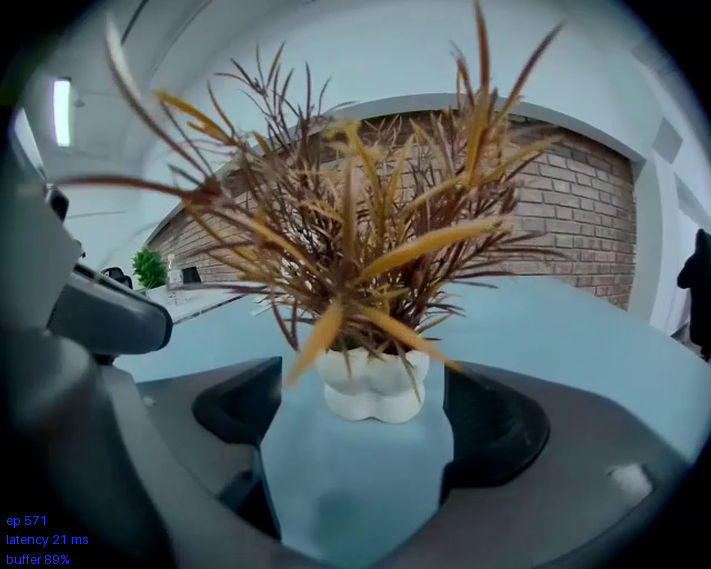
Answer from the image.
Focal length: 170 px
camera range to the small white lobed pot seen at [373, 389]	116mm
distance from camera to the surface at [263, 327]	324mm
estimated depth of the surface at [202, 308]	490mm
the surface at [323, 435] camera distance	115mm
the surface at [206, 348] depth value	242mm
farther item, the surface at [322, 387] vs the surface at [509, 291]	the surface at [509, 291]
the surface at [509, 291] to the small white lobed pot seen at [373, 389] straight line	481mm
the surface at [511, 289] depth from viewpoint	381mm
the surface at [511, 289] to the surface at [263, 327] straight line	648mm
